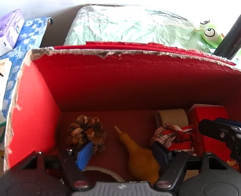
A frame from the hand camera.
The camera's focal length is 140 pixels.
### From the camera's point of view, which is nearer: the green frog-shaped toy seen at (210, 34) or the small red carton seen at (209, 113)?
The small red carton is closer.

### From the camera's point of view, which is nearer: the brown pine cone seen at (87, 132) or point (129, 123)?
The brown pine cone seen at (87, 132) is closer.

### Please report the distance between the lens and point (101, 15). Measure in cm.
Estimated at 36.9 centimetres.

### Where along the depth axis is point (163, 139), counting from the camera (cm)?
That's 17.8 centimetres.

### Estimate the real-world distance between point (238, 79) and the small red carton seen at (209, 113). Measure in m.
0.077 metres

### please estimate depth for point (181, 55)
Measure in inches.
4.8 inches, roughly.

